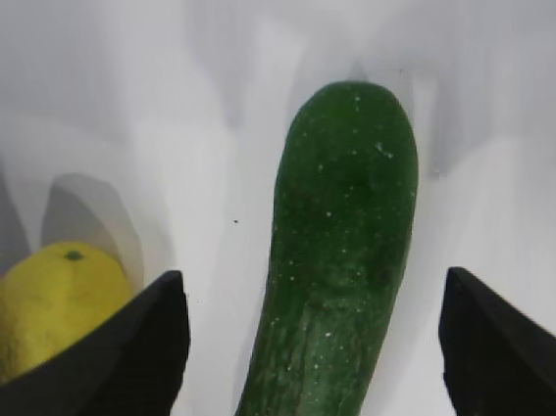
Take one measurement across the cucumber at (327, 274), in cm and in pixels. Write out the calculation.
Physical size: about 4.0 cm
Opposite edges: (269, 263), (398, 288)
Size in the image = sqrt((398 - 269)^2 + (288 - 263)^2) = 131 px
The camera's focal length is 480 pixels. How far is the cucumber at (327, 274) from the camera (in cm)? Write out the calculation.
Depth = focal length * physical size / size in the image = 480 * 4.0 / 131 = 14.7 cm
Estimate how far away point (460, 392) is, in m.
0.10
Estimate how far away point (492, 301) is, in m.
0.10
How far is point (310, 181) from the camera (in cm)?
13.3
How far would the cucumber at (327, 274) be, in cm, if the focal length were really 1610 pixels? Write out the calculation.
Depth = focal length * physical size / size in the image = 1610 * 4.0 / 131 = 49.2 cm
